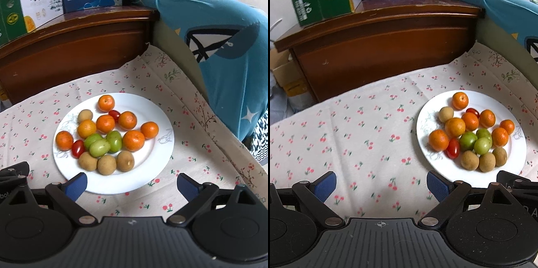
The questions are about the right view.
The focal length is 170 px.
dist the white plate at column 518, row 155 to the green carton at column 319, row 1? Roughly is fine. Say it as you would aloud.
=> Forty-five centimetres.
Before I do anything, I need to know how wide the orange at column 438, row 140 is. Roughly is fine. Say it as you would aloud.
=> Three centimetres.
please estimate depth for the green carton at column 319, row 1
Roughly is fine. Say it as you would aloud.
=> Twenty-two centimetres.
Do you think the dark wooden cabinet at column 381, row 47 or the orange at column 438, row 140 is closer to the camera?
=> The orange.
